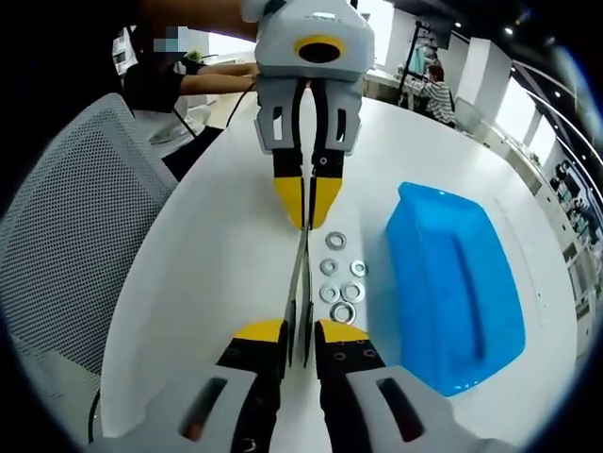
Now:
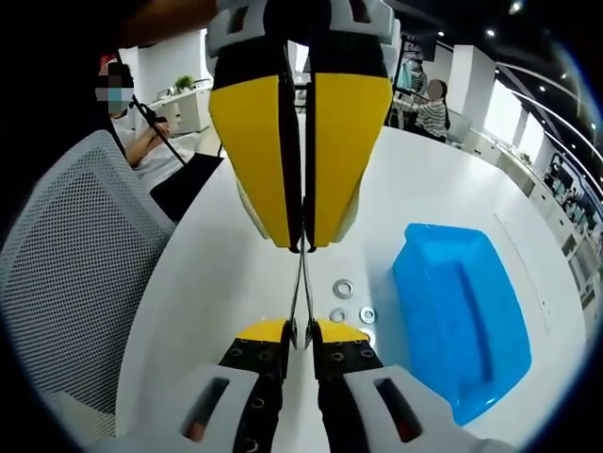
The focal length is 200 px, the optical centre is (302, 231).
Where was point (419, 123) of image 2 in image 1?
[430, 109]
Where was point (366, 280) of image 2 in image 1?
[360, 236]
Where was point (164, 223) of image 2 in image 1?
[168, 179]
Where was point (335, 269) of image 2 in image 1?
[330, 222]
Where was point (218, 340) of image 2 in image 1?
[208, 283]
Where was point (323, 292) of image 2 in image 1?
[315, 242]
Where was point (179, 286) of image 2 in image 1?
[177, 234]
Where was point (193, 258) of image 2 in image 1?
[193, 208]
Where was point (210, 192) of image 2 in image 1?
[214, 152]
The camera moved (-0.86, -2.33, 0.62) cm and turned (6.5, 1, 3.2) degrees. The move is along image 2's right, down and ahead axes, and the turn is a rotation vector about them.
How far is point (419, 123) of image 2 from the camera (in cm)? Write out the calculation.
Match in image 1: (430, 109)
Lens distortion: too large to triangulate
Depth by eye: about 161.0 cm
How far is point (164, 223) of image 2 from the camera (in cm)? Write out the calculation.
Match in image 1: (168, 179)
Lens distortion: too large to triangulate
Depth by eye: about 19.7 cm
